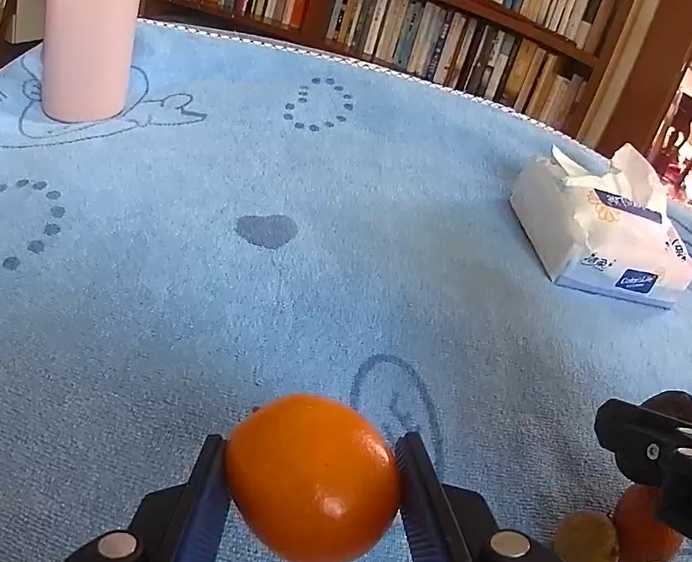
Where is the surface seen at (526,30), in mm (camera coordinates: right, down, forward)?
(443, -610, 1086)

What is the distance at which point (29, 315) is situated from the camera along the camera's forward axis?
0.171 metres

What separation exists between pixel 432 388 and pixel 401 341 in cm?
2.6

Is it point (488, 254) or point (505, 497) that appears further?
point (488, 254)

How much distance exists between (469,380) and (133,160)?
0.710ft

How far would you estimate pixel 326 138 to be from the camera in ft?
1.160

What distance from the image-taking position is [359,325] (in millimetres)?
224

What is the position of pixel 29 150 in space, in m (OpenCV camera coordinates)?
(-0.179, -0.078, 0.247)

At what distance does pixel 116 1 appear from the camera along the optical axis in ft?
0.865

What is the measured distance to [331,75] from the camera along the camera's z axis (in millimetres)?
407

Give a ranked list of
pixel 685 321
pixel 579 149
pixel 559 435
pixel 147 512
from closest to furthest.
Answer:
pixel 147 512 < pixel 559 435 < pixel 685 321 < pixel 579 149

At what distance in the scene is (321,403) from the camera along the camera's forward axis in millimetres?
110

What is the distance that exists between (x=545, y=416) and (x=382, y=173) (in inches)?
7.57

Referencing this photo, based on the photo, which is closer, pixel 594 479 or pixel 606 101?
pixel 594 479

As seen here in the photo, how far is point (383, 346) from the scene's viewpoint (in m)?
0.219

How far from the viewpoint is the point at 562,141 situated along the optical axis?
43.9cm

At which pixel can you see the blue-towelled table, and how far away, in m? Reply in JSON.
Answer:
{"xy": [69, 334], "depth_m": 0.173}

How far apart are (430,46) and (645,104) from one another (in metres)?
0.607
